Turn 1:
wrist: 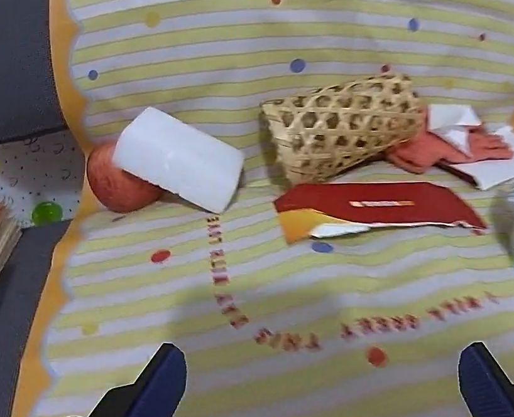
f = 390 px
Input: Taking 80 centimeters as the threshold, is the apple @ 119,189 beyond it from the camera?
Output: no
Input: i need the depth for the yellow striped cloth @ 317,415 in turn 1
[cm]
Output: 15.6
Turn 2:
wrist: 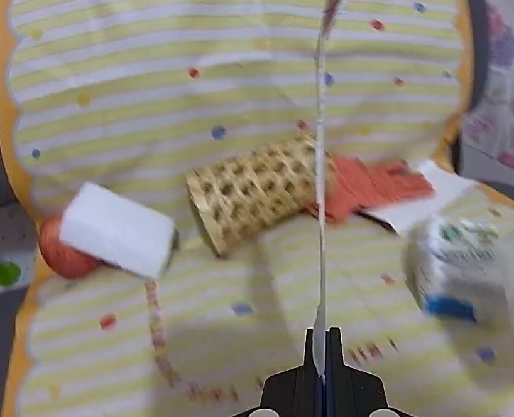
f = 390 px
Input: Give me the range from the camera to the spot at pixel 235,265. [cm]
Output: 35.6
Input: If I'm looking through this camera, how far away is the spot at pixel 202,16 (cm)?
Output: 34.9
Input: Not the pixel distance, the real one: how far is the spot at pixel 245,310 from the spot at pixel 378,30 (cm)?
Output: 35.4
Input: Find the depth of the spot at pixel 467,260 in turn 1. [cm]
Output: 23.2
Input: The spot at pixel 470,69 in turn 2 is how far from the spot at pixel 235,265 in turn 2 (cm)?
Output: 42.0
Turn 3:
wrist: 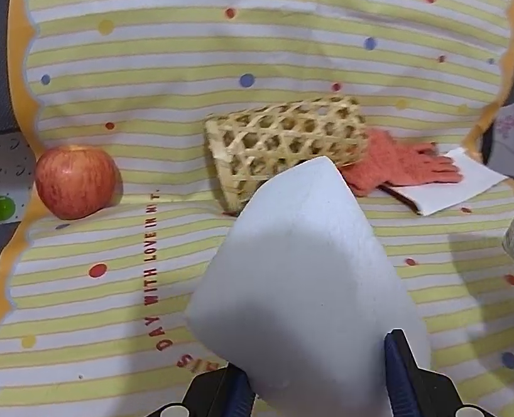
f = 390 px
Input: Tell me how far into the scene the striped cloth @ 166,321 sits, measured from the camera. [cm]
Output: 23.0
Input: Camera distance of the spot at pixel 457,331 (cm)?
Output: 22.5
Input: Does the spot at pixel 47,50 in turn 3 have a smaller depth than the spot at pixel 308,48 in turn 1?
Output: yes
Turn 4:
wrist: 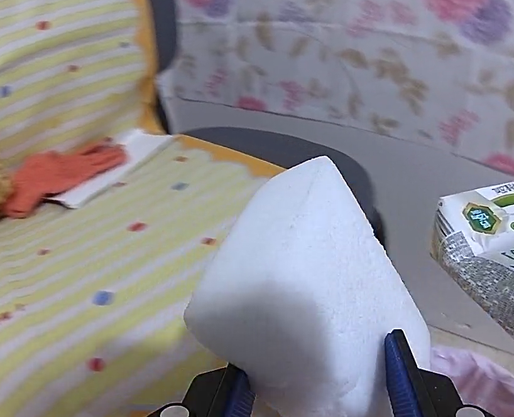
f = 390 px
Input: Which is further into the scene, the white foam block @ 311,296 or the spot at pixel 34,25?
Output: spot at pixel 34,25
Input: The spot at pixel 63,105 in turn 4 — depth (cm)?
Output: 47.2
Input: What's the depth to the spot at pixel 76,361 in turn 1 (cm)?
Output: 20.1
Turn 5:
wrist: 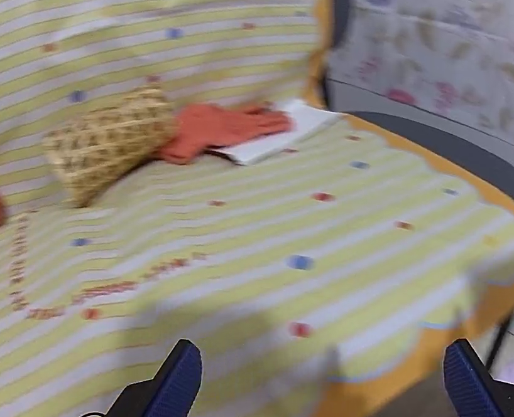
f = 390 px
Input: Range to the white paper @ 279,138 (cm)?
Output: 48.7
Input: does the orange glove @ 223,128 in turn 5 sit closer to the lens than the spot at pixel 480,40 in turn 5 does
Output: yes
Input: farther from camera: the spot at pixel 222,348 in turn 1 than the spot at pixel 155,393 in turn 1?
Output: yes
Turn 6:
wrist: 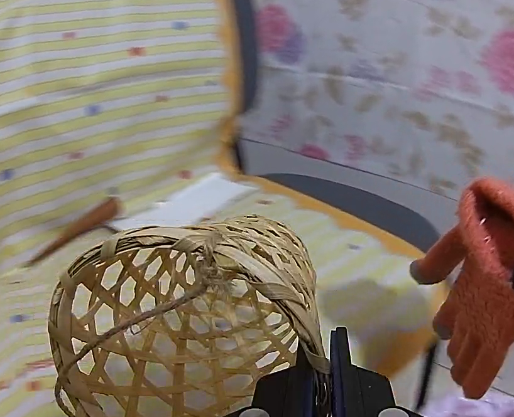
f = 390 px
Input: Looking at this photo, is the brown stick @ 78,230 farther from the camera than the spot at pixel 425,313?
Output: yes
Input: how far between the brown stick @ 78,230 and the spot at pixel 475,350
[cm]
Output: 44.4
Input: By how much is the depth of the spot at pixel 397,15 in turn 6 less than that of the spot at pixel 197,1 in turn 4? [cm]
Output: 13.7
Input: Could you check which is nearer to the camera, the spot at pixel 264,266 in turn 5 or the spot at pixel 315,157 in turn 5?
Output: spot at pixel 264,266 in turn 5
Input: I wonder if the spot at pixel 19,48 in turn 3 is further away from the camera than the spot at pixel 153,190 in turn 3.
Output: no
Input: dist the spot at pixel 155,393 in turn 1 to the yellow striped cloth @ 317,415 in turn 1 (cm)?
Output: 9.8
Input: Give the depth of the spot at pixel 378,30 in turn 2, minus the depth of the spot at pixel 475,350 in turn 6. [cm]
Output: 23.6
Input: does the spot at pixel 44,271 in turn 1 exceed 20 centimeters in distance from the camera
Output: yes
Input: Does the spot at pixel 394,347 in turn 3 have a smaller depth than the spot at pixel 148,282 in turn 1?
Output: yes
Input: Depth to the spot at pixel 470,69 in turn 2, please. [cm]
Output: 46.4
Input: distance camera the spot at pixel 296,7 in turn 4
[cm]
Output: 62.3
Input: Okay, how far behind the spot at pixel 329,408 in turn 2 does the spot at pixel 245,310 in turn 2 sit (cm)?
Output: 20.8
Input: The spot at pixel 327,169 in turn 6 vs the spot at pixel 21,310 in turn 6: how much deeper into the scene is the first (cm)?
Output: 50.8
